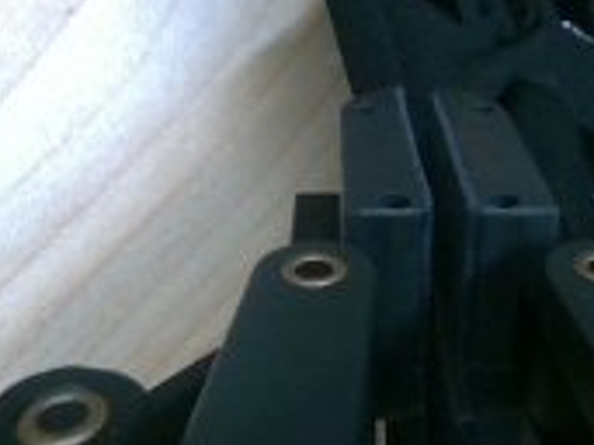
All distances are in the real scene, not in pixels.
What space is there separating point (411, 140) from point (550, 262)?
0.028m

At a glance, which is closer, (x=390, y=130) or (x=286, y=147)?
(x=390, y=130)

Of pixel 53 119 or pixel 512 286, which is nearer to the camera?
pixel 512 286

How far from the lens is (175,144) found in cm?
14.7

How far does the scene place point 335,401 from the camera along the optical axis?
2.35 inches

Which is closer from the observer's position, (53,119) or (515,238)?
(515,238)

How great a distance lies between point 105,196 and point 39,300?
0.021 meters

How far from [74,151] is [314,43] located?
54mm

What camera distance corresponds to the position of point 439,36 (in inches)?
5.81

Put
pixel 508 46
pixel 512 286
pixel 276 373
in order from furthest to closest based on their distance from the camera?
pixel 508 46 > pixel 512 286 > pixel 276 373

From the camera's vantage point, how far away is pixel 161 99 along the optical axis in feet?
0.489

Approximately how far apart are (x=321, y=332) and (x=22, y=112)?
0.096 metres

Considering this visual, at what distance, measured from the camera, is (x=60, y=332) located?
132 mm

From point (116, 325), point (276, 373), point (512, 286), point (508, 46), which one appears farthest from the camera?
point (508, 46)

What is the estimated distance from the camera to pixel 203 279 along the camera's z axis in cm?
13.9

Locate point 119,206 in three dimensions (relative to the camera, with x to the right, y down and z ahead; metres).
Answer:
(-0.032, -0.003, 0.141)

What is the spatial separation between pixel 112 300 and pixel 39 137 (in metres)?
0.034

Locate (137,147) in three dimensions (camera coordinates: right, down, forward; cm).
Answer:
(-3.0, -1.4, 14.5)

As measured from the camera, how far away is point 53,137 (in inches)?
5.61

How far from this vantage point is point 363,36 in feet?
0.426

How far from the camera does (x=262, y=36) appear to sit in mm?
159

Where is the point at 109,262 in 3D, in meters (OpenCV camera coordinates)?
(-0.033, 0.007, 0.137)

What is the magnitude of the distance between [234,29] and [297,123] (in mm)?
25
